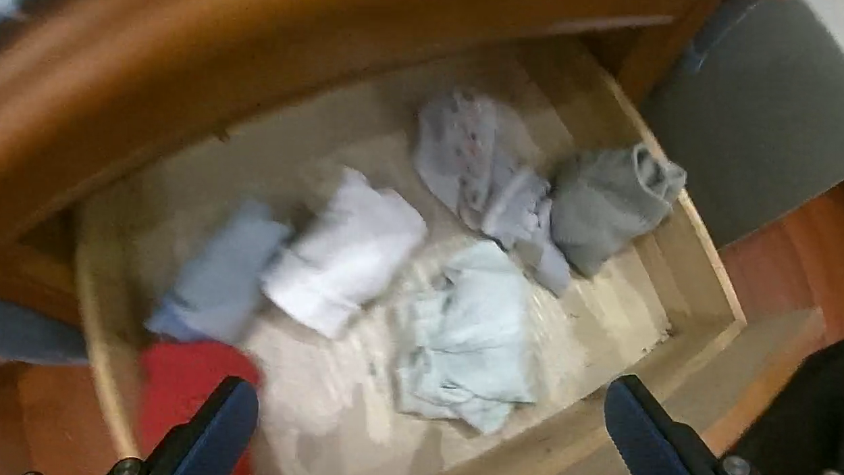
- the white garment at <368, 230> width (real) (centimetres): 5
- the white garment at <368, 230> size along longest axis (centimetres): 9
